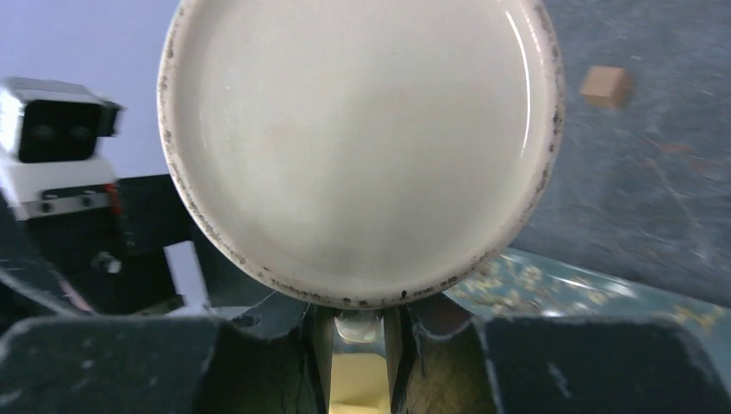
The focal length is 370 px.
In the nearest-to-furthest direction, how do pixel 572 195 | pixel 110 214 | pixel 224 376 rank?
1. pixel 224 376
2. pixel 110 214
3. pixel 572 195

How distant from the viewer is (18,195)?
194 millimetres

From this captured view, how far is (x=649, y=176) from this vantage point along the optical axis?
28.5cm

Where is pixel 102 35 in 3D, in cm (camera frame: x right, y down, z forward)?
(-41.9, -27.6, 59.1)

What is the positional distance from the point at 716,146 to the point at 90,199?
0.417 metres

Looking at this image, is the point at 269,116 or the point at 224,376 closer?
the point at 224,376

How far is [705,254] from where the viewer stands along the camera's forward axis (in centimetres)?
25.1

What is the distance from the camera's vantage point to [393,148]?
0.068 meters

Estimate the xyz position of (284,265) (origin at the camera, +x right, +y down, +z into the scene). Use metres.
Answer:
(-0.015, 0.011, 0.071)

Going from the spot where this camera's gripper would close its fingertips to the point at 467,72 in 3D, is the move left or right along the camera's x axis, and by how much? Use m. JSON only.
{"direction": "right", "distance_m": 0.020}

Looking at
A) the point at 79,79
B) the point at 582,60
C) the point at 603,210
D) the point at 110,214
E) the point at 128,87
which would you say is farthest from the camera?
the point at 128,87

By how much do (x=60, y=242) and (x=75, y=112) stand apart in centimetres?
7.4

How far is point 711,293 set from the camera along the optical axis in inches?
9.62

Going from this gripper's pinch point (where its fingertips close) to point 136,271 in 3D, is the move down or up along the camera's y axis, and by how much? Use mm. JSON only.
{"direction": "down", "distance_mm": 23}

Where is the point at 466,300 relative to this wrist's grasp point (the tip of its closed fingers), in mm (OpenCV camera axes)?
(102, 73, 212)

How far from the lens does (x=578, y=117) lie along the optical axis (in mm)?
335

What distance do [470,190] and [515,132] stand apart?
0.013 meters

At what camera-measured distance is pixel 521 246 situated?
0.343m

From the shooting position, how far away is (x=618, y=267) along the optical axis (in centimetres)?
28.4

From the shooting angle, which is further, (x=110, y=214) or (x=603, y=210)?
(x=603, y=210)

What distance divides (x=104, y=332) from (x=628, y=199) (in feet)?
1.140

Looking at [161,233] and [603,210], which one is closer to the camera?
[161,233]

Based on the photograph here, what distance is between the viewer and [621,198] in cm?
29.4

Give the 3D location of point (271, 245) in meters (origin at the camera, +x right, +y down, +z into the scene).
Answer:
(-0.018, 0.007, 0.071)

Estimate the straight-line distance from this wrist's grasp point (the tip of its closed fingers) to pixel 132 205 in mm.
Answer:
170
